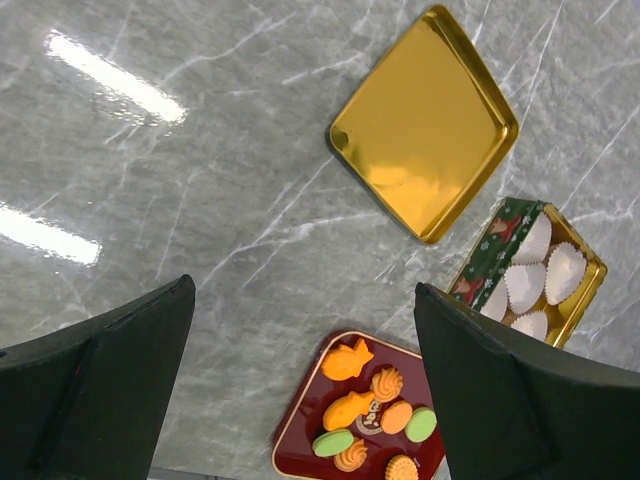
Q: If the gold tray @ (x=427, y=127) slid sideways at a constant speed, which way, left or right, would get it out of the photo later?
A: left
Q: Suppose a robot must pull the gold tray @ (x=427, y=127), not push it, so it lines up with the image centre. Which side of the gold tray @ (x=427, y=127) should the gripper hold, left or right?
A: left
